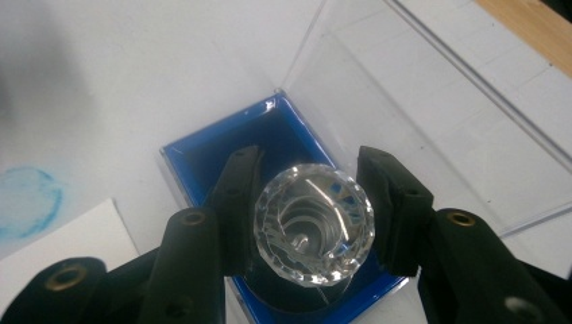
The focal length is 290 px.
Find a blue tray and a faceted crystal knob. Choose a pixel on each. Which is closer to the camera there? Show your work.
Blue tray: pixel (267, 124), depth ≈ 18.5 cm
Faceted crystal knob: pixel (315, 212), depth ≈ 8.6 cm
Compare the depths: 8.6 < 18.5
Closer: faceted crystal knob
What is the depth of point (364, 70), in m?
0.229
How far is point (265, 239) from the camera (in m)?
0.083
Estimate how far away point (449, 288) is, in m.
0.061
